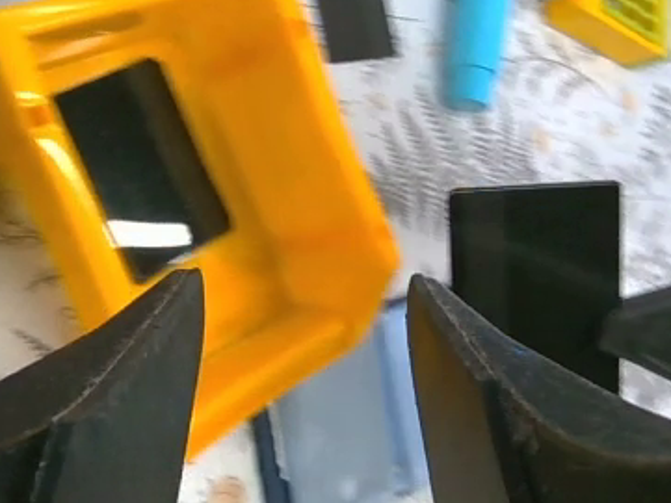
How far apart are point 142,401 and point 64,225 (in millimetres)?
151

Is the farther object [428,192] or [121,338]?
[428,192]

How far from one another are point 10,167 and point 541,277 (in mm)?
200

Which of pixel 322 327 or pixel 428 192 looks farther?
pixel 428 192

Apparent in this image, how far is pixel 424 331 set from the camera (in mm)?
126

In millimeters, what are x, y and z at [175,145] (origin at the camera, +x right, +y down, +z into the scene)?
(-72, -48, 325)

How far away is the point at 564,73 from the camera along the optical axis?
513 millimetres

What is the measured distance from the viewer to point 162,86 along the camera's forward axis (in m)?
0.32

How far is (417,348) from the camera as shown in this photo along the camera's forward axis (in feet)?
0.45

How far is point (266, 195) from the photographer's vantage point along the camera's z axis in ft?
1.12

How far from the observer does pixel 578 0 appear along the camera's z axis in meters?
0.48

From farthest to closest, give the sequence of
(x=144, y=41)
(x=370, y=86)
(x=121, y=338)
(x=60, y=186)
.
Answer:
(x=370, y=86) → (x=144, y=41) → (x=60, y=186) → (x=121, y=338)

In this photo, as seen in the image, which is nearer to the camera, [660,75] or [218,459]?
[218,459]

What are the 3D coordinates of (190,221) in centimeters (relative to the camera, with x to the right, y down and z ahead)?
(-6.6, -1.4, 33.0)

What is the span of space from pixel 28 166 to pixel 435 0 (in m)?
0.28

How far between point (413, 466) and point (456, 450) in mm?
307

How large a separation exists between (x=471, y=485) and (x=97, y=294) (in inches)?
6.73

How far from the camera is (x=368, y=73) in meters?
0.41

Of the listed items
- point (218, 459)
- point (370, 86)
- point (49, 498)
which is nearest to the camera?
point (49, 498)

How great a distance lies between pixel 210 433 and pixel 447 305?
0.20 metres

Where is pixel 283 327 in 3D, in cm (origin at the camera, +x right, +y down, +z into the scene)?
(-2.4, 3.5, 33.8)

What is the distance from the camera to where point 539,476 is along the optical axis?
0.07 meters

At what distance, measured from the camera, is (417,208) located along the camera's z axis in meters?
0.42
